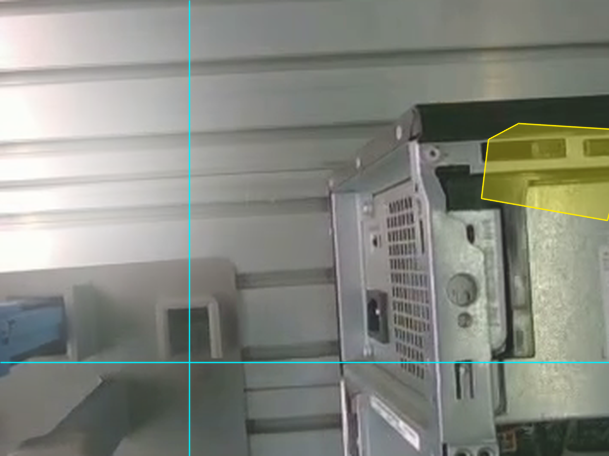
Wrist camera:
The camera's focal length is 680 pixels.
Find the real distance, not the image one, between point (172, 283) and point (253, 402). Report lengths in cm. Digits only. 7.8
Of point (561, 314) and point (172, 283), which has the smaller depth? point (561, 314)
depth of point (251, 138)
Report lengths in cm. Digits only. 37.4
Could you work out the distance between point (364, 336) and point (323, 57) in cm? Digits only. 15.4
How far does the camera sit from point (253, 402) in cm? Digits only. 36.6
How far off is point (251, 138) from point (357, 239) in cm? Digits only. 8.0
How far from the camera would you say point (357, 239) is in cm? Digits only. 36.5
